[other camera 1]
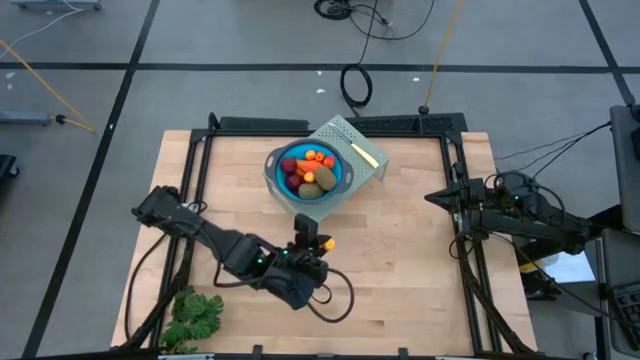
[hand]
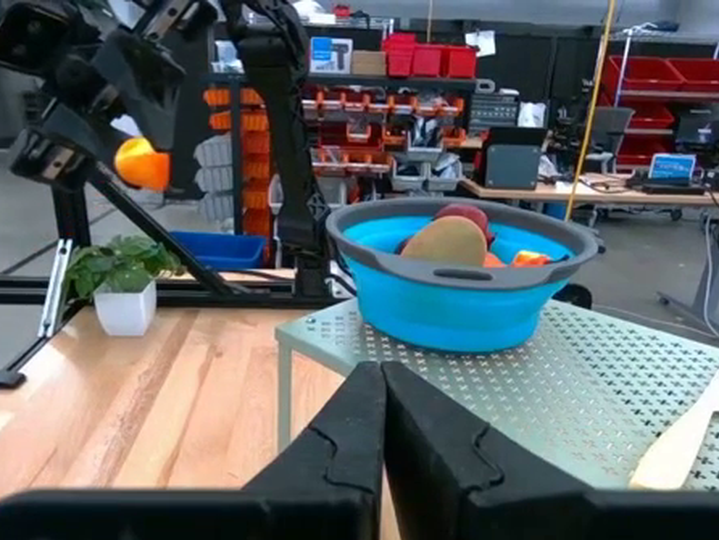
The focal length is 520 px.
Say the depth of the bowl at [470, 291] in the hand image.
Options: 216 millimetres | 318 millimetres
318 millimetres
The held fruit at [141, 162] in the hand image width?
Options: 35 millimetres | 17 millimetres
35 millimetres
